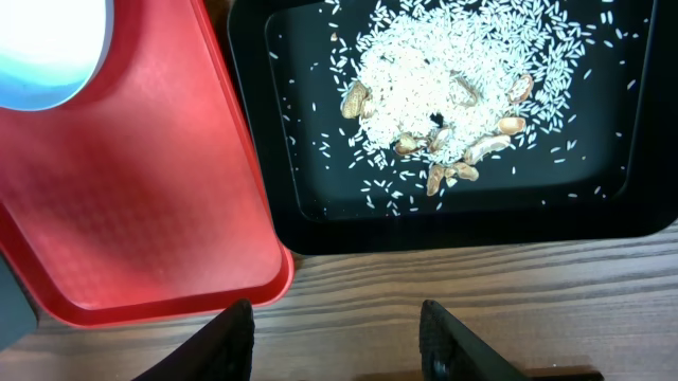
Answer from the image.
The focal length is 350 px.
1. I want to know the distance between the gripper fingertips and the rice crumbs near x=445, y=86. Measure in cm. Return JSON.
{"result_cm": 19.0}
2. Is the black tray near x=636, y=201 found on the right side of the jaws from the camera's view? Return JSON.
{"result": true}
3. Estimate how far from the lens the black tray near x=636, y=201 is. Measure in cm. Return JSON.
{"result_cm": 24.2}
